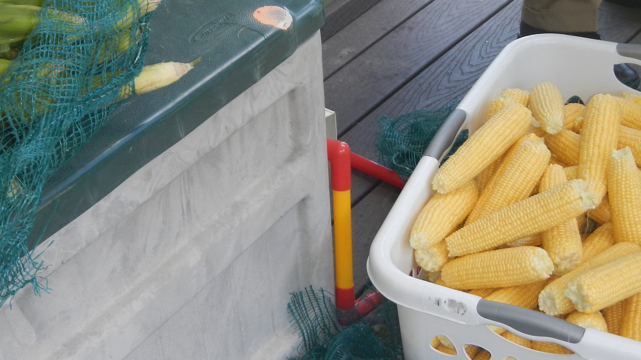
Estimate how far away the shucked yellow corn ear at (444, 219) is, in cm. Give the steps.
Endpoints: (474, 180), (411, 246)
Actual size ~ 15.9 cm
Size in the image = sqrt((474 - 411)**2 + (246 - 180)**2) = 91 px
Focal length ~ 870 px
Depth = focal length * actual size / size in the image = 870 * 15.9 / 91 = 152.0 cm
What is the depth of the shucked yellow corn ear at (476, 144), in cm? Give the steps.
Endpoints: (435, 191), (527, 108)
Actual size ~ 22.2 cm
Size in the image = sqrt((527 - 435)**2 + (191 - 108)**2) = 124 px
Depth = focal length * actual size / size in the image = 870 * 22.2 / 124 = 155.8 cm
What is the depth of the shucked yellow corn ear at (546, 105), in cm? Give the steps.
Endpoints: (547, 82), (547, 133)
Actual size ~ 9.8 cm
Size in the image = 133 - 82 = 51 px
Depth = focal length * actual size / size in the image = 870 * 9.8 / 51 = 167.2 cm
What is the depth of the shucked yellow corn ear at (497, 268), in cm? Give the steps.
Endpoints: (440, 276), (553, 262)
Actual size ~ 18.4 cm
Size in the image = sqrt((553 - 440)**2 + (276 - 262)**2) = 114 px
Depth = focal length * actual size / size in the image = 870 * 18.4 / 114 = 140.4 cm
